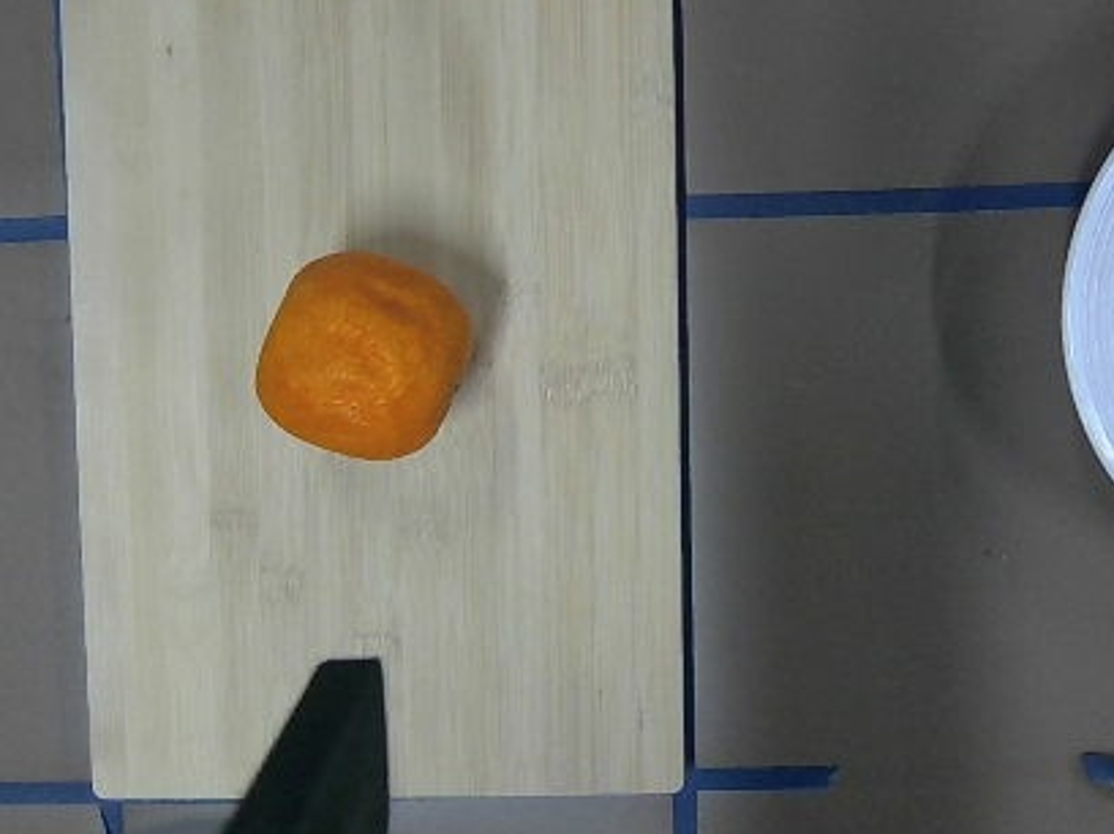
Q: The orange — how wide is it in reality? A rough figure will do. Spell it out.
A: Seven centimetres
